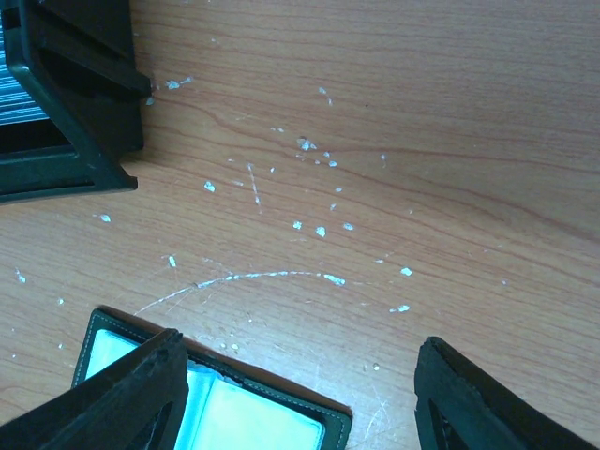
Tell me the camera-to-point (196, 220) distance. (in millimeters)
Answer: 198 millimeters.
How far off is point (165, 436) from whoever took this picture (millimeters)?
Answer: 82 millimeters.
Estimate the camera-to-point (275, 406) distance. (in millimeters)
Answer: 184 millimeters.
